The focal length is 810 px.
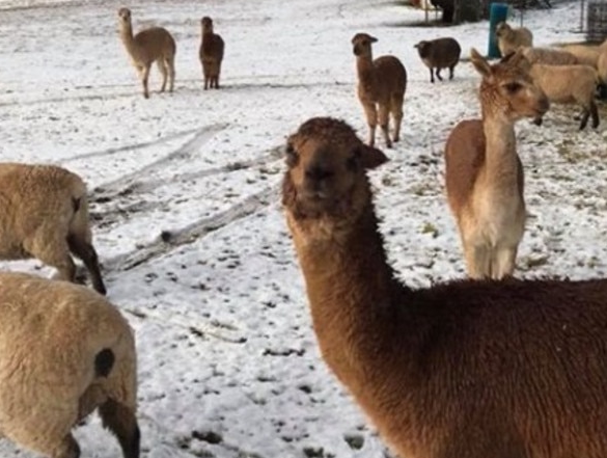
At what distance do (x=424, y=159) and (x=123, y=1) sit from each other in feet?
125

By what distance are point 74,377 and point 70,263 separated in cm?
283

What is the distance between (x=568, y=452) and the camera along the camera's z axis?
126 inches

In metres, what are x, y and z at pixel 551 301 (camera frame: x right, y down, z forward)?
(1.03, 0.30, 3.38)

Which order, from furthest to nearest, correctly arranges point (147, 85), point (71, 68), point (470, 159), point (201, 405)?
point (71, 68), point (147, 85), point (470, 159), point (201, 405)

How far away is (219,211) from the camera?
954 centimetres

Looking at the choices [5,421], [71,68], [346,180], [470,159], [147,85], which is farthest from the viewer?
[71,68]

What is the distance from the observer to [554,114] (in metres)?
14.1

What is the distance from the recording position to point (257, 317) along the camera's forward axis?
6.67 metres

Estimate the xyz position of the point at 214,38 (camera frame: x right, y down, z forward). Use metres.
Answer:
(-2.05, -4.37, 18.66)

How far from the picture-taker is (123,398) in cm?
421

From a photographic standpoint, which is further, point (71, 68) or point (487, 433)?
point (71, 68)

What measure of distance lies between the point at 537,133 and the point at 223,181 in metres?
5.14

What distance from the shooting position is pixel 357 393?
334cm

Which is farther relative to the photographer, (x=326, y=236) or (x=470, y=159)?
(x=470, y=159)

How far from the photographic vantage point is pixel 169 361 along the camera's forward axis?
5.96m

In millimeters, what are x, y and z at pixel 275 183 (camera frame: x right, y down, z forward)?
(-367, -598, 10617)

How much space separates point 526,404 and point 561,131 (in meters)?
10.3

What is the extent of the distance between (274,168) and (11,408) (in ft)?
25.2

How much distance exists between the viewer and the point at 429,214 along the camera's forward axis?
905cm

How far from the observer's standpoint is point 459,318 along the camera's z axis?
11.1 feet

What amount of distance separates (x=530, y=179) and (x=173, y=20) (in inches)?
1069
